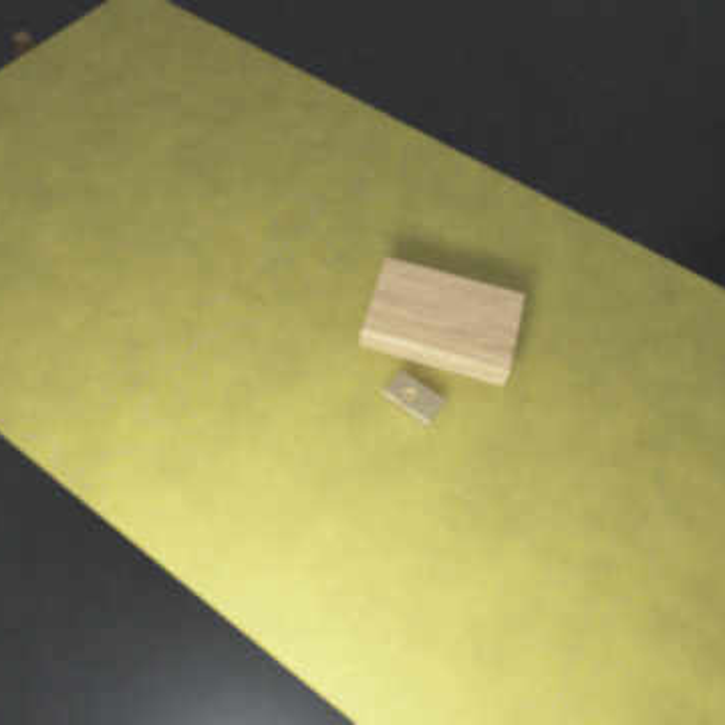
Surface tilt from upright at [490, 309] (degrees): 90
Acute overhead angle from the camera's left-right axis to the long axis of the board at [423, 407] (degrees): 36
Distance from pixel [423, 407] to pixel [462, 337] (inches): 5
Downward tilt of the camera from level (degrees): 59
